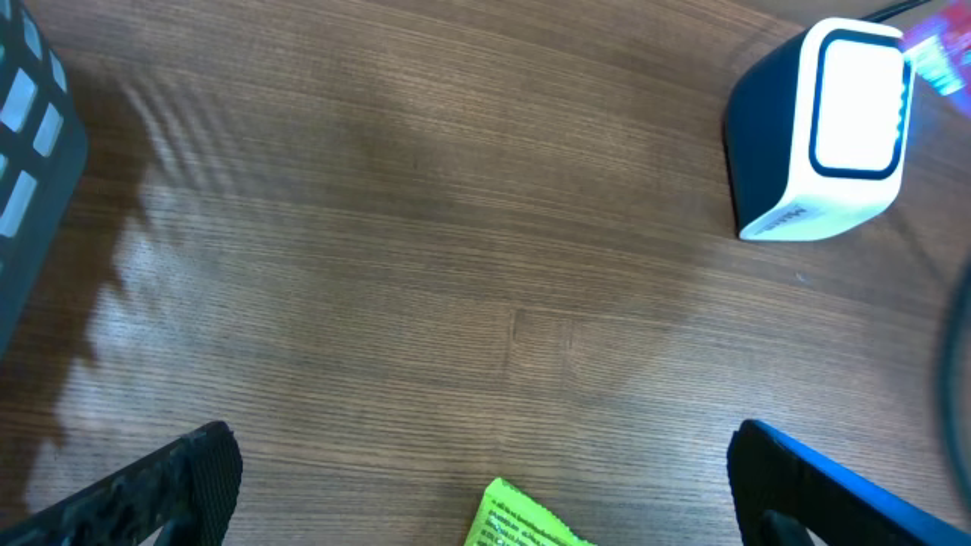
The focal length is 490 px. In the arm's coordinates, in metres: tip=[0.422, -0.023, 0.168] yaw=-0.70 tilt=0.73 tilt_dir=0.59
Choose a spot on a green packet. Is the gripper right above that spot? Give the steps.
Green packet: pixel (513, 522)
Where the gripper would land: (403, 414)
Gap right in the picture ≈ 0.061 m
Gap up in the picture ≈ -0.056 m
Picture right, in the arm's axes = (cos(yaw), sin(yaw)) = (cos(-0.70), sin(-0.70)) = (0.765, -0.644)
Picture up, in the arm's axes = (-sin(yaw), cos(yaw)) = (0.644, 0.765)
Move = gap right × picture right + gap up × picture up = 0.061 × (0.765, -0.644) + (-0.056) × (0.644, 0.765) = (0.011, -0.082) m
Goal = tip + move = (0.422, -0.023) + (0.011, -0.082) = (0.433, -0.105) m
Distance to move = √(0.011² + (-0.082)²) = 0.083 m
Lined up (within 0.02 m)? 0.083 ≥ 0.02, so no
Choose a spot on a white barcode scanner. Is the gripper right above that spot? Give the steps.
White barcode scanner: pixel (817, 114)
Where the gripper would land: (403, 414)
Gap right in the picture ≈ 0.227 m
Gap up in the picture ≈ 0.174 m
Picture right, in the arm's axes = (cos(yaw), sin(yaw)) = (cos(-0.70), sin(-0.70)) = (0.765, -0.644)
Picture up, in the arm's axes = (-sin(yaw), cos(yaw)) = (0.644, 0.765)
Move = gap right × picture right + gap up × picture up = 0.227 × (0.765, -0.644) + 0.174 × (0.644, 0.765) = (0.286, -0.013) m
Goal = tip + move = (0.422, -0.023) + (0.286, -0.013) = (0.708, -0.036) m
Distance to move = √(0.286² + (-0.013)²) = 0.286 m
Lined up (within 0.02 m)? 0.286 ≥ 0.02, so no
